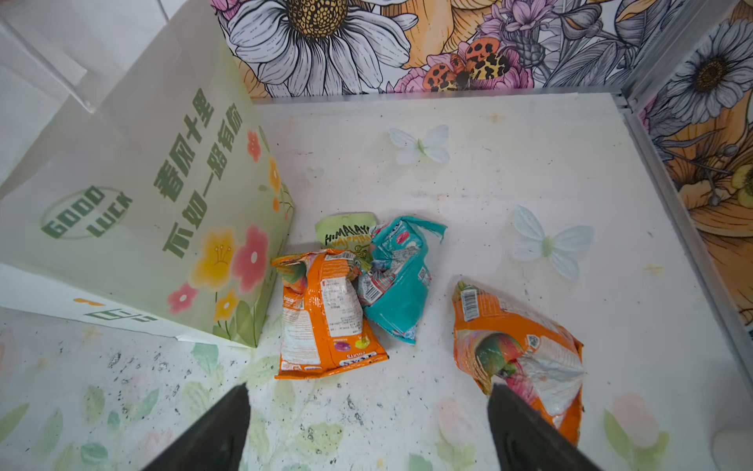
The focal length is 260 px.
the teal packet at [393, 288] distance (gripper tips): 8 inches
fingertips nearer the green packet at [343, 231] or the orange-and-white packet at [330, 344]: The orange-and-white packet
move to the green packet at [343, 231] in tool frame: Left by 1 inch; down by 2 inches; forward by 11 inches
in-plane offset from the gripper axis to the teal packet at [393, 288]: Right by 1 inch; down by 3 inches
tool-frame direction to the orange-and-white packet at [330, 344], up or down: Down
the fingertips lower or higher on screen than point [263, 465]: Higher
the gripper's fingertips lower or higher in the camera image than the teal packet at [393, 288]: Lower
